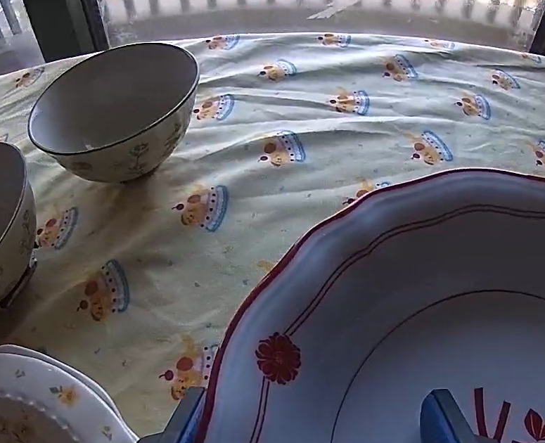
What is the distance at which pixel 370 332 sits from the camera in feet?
0.388

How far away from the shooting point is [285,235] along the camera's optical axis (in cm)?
27.6

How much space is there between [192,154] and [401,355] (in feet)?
0.805

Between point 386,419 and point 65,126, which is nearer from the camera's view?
point 386,419

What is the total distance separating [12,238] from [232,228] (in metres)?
0.139

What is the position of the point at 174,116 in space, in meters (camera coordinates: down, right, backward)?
(-0.065, -0.060, -0.255)

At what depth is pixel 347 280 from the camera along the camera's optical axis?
0.115 meters

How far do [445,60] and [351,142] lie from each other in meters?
0.173

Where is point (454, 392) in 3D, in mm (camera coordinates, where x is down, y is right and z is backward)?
(50, 54, -113)

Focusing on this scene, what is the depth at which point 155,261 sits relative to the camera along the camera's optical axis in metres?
0.266

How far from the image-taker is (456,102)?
0.358 metres

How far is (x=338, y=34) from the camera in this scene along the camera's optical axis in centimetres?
43.0

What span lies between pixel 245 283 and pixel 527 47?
0.652m

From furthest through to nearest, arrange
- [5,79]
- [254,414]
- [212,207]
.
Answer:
1. [5,79]
2. [212,207]
3. [254,414]

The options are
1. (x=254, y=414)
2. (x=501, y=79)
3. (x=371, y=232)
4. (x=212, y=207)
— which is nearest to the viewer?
(x=254, y=414)

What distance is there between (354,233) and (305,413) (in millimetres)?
50

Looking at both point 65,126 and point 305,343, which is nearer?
point 305,343

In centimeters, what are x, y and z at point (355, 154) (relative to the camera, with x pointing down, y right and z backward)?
(-5.1, 6.1, -31.9)

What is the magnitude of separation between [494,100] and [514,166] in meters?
0.089

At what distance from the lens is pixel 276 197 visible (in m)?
0.296

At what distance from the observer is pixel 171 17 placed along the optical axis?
0.610 m

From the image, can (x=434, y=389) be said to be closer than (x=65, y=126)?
Yes

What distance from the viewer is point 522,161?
31.6 cm
